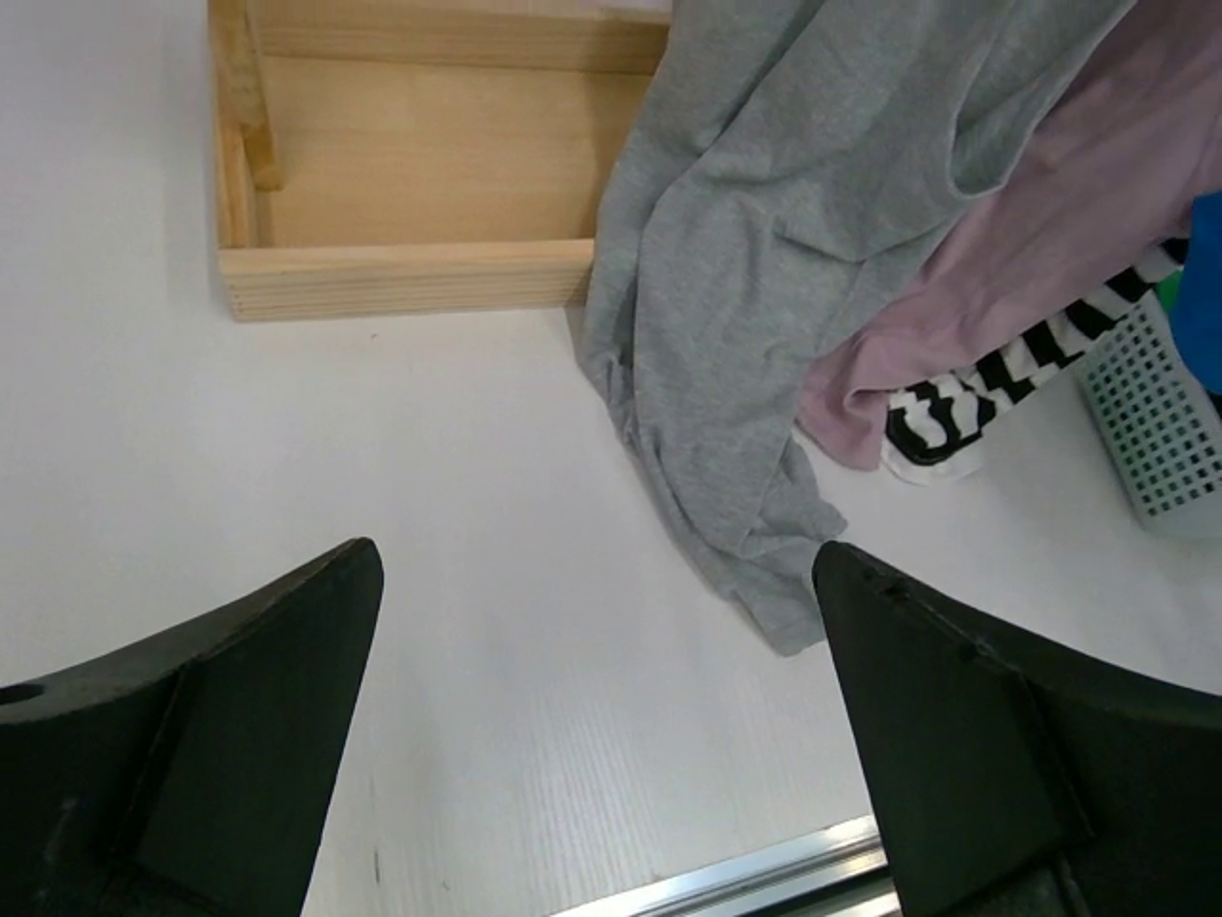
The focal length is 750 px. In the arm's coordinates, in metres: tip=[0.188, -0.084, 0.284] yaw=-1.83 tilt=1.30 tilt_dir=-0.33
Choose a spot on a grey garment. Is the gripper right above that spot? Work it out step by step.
Grey garment: pixel (816, 138)
Where the gripper would land: (480, 713)
Error right in the image ≈ 0.168 m
Error up in the image ≈ 0.336 m
Image right, in the arm's axes = (cos(yaw), sin(yaw)) = (cos(-1.83), sin(-1.83)) = (-0.256, -0.967)
Image up, in the arm's axes = (-sin(yaw), cos(yaw)) = (0.967, -0.256)
Move = error right × image right + error up × image up = 0.168 × (-0.256, -0.967) + 0.336 × (0.967, -0.256) = (0.282, -0.248) m
New position = tip + move = (0.188, -0.084) + (0.282, -0.248) = (0.470, -0.332) m
Length of the move = √(0.282² + (-0.248)²) = 0.376 m
Lined up (within 0.02 m)? 0.376 ≥ 0.02, so no
